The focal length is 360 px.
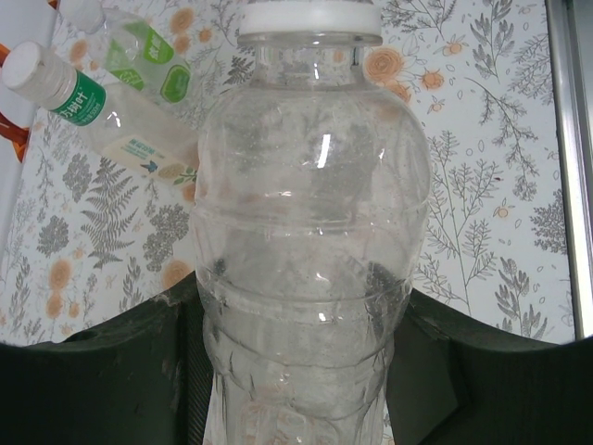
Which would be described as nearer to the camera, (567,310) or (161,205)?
(567,310)

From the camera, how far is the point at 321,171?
0.08 m

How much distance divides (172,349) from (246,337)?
18 millimetres

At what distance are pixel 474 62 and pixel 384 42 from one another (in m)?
0.10

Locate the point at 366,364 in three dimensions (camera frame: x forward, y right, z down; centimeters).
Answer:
(8.7, 1.8, 3.4)

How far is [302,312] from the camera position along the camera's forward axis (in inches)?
3.24

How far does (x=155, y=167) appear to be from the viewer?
0.37 metres

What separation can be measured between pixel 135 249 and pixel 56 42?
42.8 cm

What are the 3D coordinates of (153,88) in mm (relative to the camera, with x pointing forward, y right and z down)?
(412, -159, -154)

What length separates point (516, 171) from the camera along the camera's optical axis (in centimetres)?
31.3

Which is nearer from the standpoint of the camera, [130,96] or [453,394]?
[453,394]

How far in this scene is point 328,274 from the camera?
0.275 ft

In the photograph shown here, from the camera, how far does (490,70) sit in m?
0.34

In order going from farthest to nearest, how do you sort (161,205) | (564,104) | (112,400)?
(161,205) > (564,104) > (112,400)

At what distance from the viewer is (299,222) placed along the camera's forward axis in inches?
3.22

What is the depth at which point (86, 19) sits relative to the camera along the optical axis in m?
0.34

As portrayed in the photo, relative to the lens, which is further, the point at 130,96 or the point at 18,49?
the point at 130,96

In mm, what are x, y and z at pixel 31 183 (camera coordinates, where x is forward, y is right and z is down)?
(551, -400, -61)

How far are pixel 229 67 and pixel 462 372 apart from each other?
0.46m

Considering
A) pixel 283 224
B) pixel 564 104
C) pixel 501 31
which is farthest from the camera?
pixel 501 31

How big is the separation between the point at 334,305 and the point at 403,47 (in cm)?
37.0

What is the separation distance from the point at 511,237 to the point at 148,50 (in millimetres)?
398

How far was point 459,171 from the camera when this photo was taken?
1.082 feet
